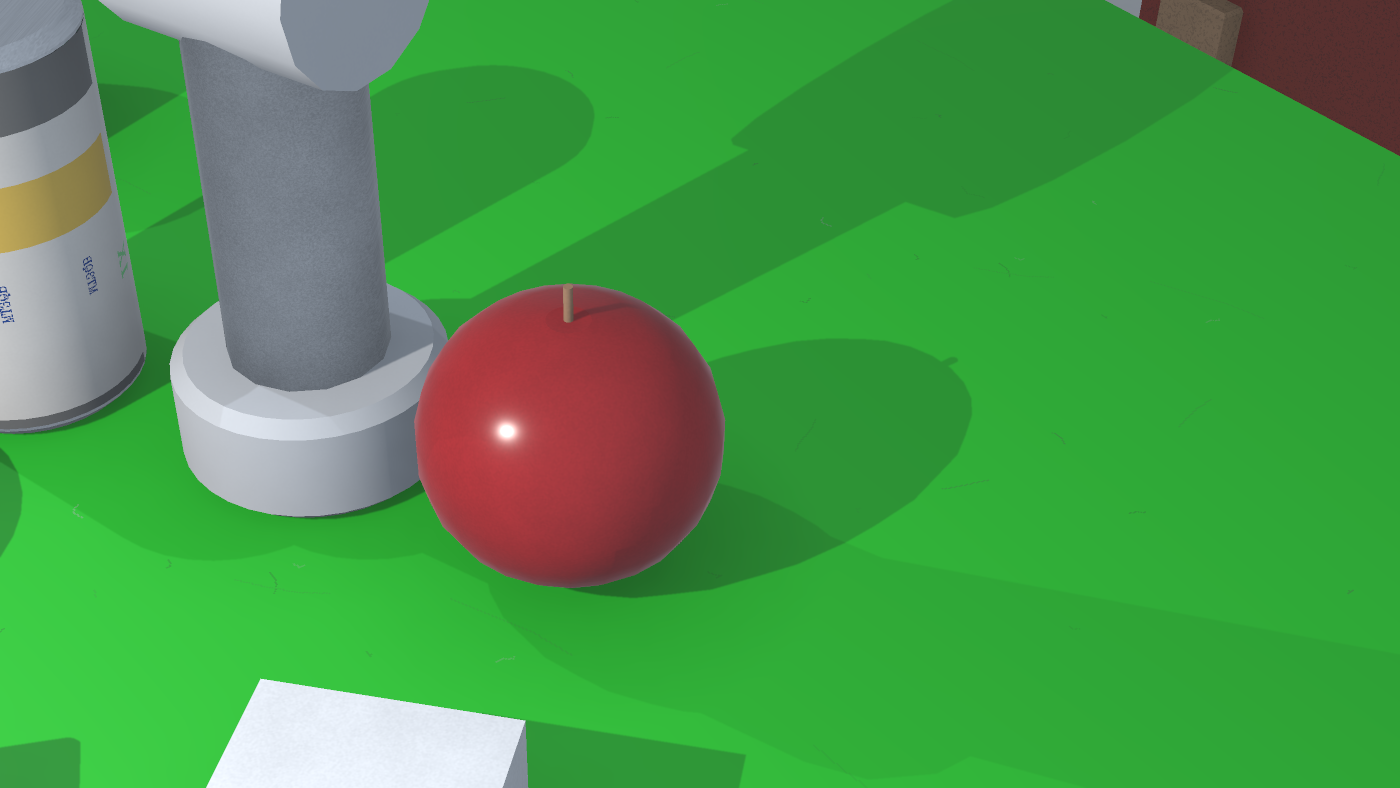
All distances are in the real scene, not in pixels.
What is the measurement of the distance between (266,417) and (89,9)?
1.081ft

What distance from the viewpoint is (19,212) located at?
0.510 metres

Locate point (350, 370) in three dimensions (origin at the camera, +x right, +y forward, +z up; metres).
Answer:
(-0.096, 0.522, 0.006)

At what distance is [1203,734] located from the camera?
0.477m

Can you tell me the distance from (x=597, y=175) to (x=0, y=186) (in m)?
0.230

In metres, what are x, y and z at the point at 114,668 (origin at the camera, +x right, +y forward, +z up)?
(-0.149, 0.484, -0.070)

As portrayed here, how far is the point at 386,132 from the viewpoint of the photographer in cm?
69.8

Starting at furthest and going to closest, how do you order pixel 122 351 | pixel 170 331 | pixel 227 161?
pixel 170 331 > pixel 122 351 > pixel 227 161

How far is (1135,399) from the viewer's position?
58.4 centimetres

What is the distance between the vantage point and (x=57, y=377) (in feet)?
1.787

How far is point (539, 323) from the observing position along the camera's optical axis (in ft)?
1.574

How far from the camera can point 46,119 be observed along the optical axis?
50.2 centimetres

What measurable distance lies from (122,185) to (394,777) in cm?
33.1

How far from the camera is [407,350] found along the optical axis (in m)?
0.535

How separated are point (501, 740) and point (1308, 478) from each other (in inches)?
10.55

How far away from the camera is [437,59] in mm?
742

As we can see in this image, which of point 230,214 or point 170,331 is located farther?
point 170,331

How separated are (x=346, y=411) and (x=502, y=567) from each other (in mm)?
65

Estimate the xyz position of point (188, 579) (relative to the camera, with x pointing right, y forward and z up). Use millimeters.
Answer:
(-137, 511, -50)

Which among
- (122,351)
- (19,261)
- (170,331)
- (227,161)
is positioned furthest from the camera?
(170,331)

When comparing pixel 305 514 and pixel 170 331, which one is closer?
pixel 305 514

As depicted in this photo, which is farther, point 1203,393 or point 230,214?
point 1203,393

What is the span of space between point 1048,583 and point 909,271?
15.1 cm
